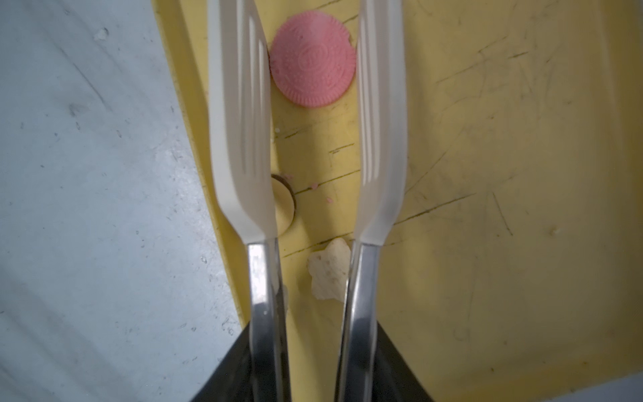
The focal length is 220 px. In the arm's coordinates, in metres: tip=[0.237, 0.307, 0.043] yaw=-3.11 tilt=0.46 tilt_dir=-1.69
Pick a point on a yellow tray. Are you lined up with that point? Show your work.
Yellow tray: at (510, 295)
Going straight down, the gripper lands at: (310, 301)
Offset right in the image ≈ 0.109 m
Offset up in the image ≈ 0.003 m
Image right, in the arm's axes = (cos(yaw), sin(yaw)) = (cos(-3.11), sin(-3.11)) = (-1.000, -0.032)
Image up, in the arm's axes = (-sin(yaw), cos(yaw)) = (0.032, -1.000)
Move = offset right × image right + offset up × image up = 0.109 × (-1.000, -0.032) + 0.003 × (0.032, -1.000) = (-0.109, -0.006) m
Target = tip + move = (0.237, 0.307) + (-0.109, -0.006) = (0.128, 0.301) m
Length of the move = √((-0.109)² + (-0.006)²) = 0.109 m
Lined up (within 0.02 m)? 0.109 ≥ 0.02, so no
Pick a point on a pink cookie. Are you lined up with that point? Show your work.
Pink cookie: at (311, 51)
Going straight down, the gripper lands at: (310, 301)
Offset right in the image ≈ -0.001 m
Offset up in the image ≈ 0.119 m
Image right, in the arm's axes = (cos(yaw), sin(yaw)) = (cos(-3.11), sin(-3.11)) = (-1.000, -0.032)
Image up, in the arm's axes = (-sin(yaw), cos(yaw)) = (0.032, -1.000)
Move = offset right × image right + offset up × image up = -0.001 × (-1.000, -0.032) + 0.119 × (0.032, -1.000) = (0.005, -0.119) m
Target = tip + move = (0.237, 0.307) + (0.005, -0.119) = (0.242, 0.188) m
Length of the move = √(0.005² + (-0.119)²) = 0.119 m
Lined up (within 0.02 m)? 0.119 ≥ 0.02, so no
